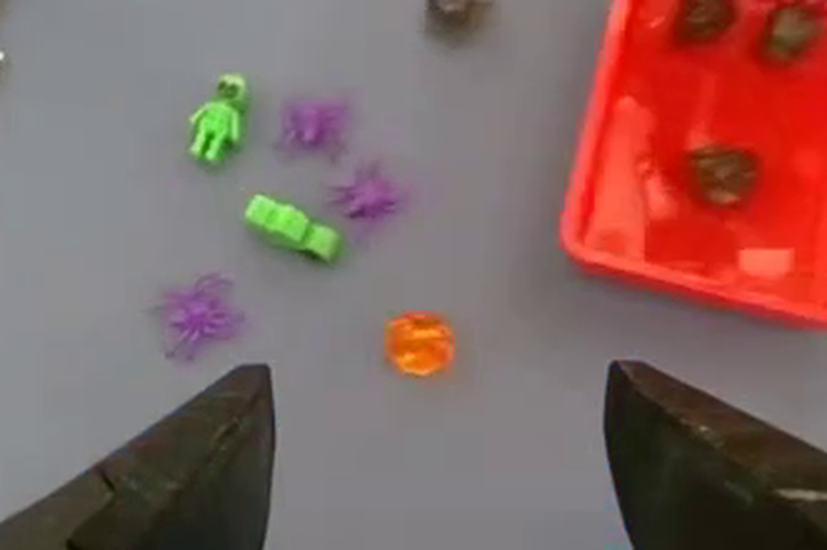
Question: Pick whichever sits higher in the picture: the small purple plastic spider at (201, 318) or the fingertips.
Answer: the small purple plastic spider at (201, 318)

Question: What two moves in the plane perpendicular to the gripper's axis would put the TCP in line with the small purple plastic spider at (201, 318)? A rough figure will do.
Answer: left 7 cm / down 6 cm

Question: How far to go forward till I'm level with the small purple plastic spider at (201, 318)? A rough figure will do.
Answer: 18 cm

